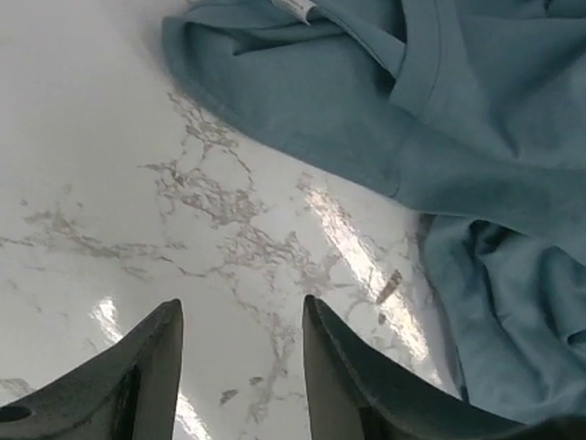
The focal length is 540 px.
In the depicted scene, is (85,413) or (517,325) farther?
(517,325)

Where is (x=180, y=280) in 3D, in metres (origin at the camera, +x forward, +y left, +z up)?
(0.320, 0.068, -0.037)

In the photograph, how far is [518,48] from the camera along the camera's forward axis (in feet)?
1.073

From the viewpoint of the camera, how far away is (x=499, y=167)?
34.5 cm

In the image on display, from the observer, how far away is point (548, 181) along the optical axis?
0.348m

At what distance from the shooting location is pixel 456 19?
320 mm

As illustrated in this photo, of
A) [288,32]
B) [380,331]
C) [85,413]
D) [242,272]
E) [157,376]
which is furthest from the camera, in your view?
[380,331]

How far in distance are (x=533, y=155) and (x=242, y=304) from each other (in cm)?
18.7

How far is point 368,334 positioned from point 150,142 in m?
0.185

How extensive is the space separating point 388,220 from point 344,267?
0.042 meters

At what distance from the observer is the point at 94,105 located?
0.303 metres

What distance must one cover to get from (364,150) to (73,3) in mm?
193

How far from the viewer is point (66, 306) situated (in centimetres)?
30.2

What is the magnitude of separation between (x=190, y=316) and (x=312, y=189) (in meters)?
0.110

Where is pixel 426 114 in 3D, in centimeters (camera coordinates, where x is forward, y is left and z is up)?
(30.8, -7.4, 5.9)

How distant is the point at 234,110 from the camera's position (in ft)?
1.041

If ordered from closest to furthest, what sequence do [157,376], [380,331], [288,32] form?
[157,376] < [288,32] < [380,331]

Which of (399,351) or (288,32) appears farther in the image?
(399,351)

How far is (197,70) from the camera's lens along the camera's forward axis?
30.4 cm

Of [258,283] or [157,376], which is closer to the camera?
[157,376]

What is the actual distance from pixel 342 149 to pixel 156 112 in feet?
0.382

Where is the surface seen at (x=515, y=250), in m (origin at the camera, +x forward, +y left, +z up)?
(0.338, -0.135, -0.019)

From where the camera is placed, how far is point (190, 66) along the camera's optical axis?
11.98 inches
